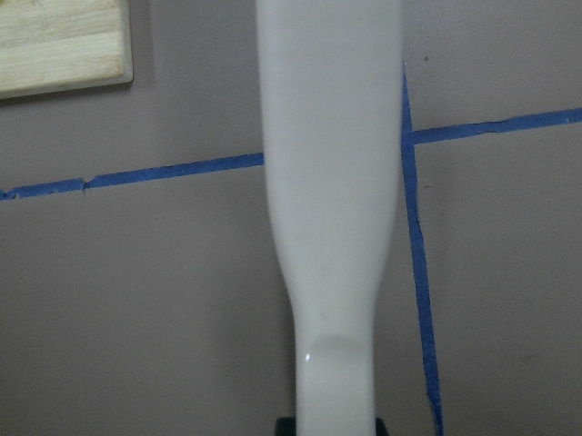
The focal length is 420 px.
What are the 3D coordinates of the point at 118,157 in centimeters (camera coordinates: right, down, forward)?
(-14.6, -5.0, 35.3)

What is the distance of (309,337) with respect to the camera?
0.396ft

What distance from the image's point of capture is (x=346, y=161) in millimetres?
116

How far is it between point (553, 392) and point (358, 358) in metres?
0.269

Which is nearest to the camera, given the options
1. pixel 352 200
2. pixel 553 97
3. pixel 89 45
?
pixel 352 200

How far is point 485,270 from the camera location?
312 millimetres

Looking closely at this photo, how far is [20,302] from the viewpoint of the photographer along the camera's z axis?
1.218ft

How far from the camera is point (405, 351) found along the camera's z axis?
1.056 ft

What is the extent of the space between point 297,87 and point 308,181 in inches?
1.02

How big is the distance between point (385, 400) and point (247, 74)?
0.911 ft

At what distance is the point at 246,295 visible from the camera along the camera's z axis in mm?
340

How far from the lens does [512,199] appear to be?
308 mm

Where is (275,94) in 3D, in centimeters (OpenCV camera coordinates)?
(-0.5, -3.5, 11.9)

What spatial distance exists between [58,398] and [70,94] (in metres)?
0.265

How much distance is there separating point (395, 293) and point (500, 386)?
102 mm

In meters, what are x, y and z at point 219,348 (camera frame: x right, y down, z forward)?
(-0.059, 0.108, 0.345)

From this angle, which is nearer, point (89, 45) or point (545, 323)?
point (545, 323)

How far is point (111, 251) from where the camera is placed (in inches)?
14.05

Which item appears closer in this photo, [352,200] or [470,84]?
[352,200]

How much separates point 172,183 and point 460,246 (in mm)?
233

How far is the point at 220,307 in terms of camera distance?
344 millimetres

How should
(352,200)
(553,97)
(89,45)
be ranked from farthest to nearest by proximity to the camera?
(89,45), (553,97), (352,200)

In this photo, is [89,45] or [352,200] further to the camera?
[89,45]
